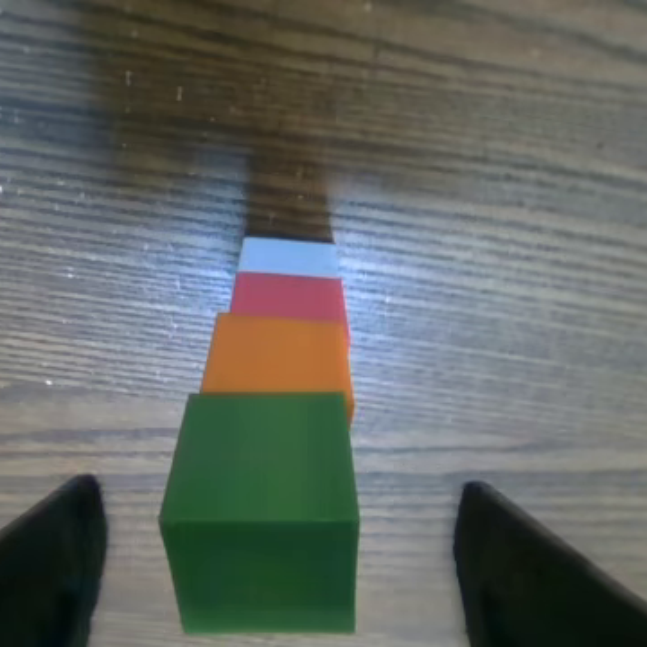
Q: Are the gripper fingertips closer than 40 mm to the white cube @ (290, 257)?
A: No.
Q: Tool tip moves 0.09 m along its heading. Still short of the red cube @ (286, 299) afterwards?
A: No.
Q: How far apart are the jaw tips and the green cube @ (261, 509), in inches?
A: 0.9 in.
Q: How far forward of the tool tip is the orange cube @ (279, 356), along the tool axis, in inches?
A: 0.8 in.
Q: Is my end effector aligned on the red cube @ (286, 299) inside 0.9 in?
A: Yes.
